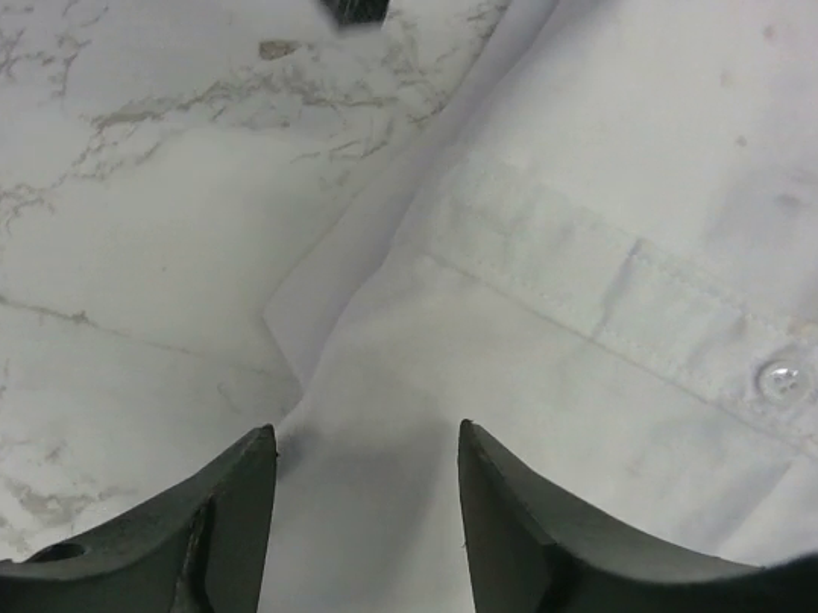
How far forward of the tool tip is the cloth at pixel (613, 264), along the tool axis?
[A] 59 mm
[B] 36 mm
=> B
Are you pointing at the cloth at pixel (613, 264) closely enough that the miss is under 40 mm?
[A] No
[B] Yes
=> A
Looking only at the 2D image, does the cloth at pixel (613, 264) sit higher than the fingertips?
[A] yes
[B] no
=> A
